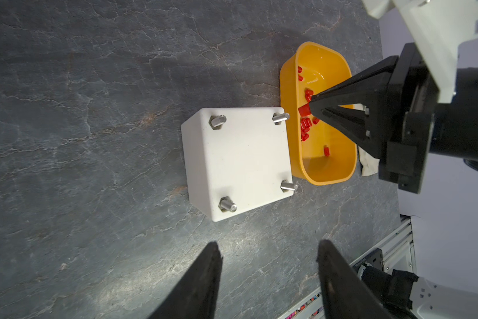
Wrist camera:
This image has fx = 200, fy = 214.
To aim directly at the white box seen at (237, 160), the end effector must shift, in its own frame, down.
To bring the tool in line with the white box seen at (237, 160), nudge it left.
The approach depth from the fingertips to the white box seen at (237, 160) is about 11.7 cm.
